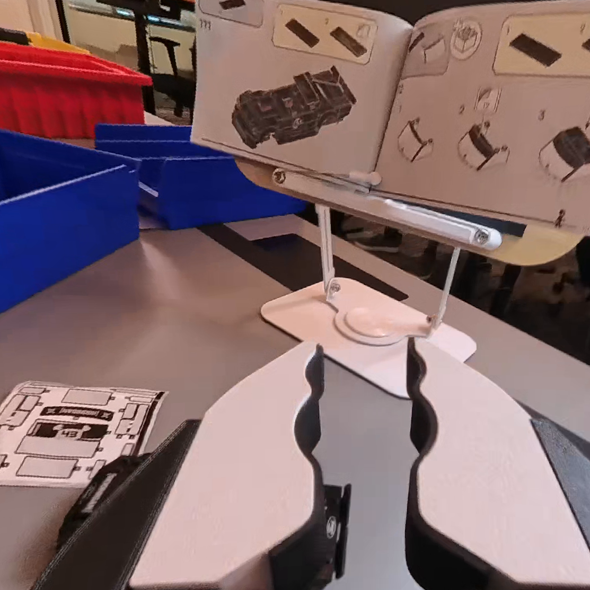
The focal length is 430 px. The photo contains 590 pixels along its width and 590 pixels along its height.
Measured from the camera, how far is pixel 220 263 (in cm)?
62.9

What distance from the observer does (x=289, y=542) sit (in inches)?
2.49

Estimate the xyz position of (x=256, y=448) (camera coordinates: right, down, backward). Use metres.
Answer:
(-0.007, 0.032, -0.085)

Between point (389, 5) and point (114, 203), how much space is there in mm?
385

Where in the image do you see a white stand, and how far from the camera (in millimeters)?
(370, 320), 497 millimeters

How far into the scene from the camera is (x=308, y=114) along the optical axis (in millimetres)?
400

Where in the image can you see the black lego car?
(332,536)

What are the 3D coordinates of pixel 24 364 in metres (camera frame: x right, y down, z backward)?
(-0.226, 0.067, -0.406)

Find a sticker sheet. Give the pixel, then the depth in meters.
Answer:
(61, 431), 0.334 meters

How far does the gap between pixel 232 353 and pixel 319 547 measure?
1.240 feet

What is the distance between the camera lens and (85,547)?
0.07 meters

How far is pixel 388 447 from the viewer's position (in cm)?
33.3

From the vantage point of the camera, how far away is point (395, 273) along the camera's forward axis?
0.66 metres

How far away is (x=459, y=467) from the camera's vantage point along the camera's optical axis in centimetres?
7.3

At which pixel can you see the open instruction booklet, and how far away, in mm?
[408,84], 353 mm

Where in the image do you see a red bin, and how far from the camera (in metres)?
[7,84], 0.784 metres

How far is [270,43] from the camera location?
1.356ft

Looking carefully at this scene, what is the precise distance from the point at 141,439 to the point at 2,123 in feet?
2.19
